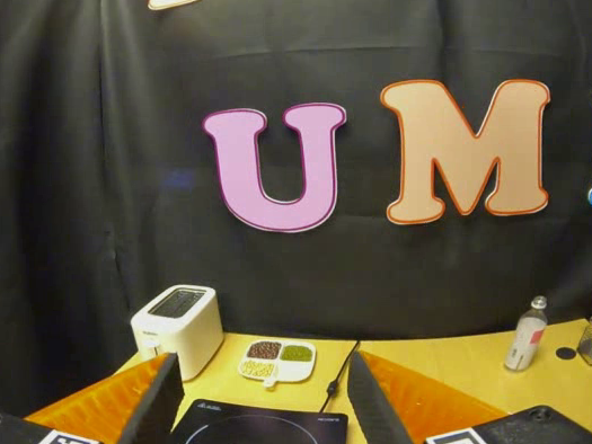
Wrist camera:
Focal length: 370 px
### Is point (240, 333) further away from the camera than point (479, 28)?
yes

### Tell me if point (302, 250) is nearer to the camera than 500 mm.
no

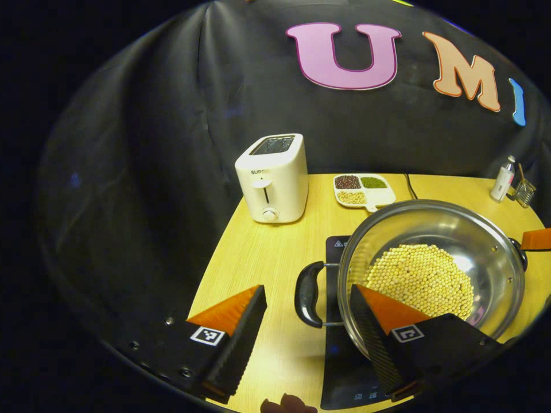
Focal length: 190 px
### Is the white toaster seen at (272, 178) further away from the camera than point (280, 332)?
yes

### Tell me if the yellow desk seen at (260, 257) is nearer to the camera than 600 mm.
yes

